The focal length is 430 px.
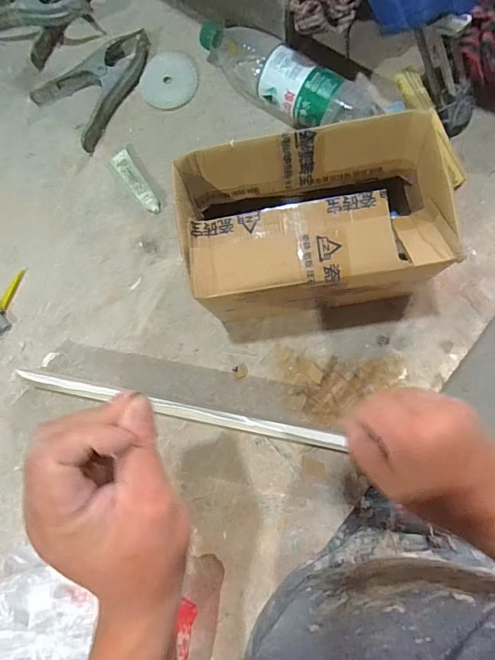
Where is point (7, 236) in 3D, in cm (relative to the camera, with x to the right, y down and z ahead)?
(-30.8, -12.0, 55.5)

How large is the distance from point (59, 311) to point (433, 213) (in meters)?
0.442

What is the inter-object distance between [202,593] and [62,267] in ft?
1.390

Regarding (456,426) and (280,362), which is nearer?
(456,426)

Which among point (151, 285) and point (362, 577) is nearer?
point (362, 577)

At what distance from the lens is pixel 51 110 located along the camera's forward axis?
1.871ft

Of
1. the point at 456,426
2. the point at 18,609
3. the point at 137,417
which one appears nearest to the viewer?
the point at 137,417

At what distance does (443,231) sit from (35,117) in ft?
1.734

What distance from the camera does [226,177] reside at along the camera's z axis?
411 mm

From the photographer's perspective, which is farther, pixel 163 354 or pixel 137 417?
pixel 163 354

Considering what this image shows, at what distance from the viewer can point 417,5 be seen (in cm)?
40.7

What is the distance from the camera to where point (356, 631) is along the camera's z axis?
0.297 metres

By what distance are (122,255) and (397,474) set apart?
0.406 m

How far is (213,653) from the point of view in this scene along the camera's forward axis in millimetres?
486

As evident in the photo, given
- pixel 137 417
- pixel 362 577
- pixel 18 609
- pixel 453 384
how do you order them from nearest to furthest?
pixel 137 417 → pixel 362 577 → pixel 18 609 → pixel 453 384

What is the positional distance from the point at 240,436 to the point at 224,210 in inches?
10.17

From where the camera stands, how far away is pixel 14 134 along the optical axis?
0.570m

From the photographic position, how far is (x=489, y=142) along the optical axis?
0.521 meters

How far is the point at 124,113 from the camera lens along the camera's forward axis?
56.1 cm

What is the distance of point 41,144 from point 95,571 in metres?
0.544

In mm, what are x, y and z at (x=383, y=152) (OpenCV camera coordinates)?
(124, -162, 395)

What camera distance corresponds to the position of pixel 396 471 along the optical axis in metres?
0.302

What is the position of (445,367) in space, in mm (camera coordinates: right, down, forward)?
(227, 42, 494)
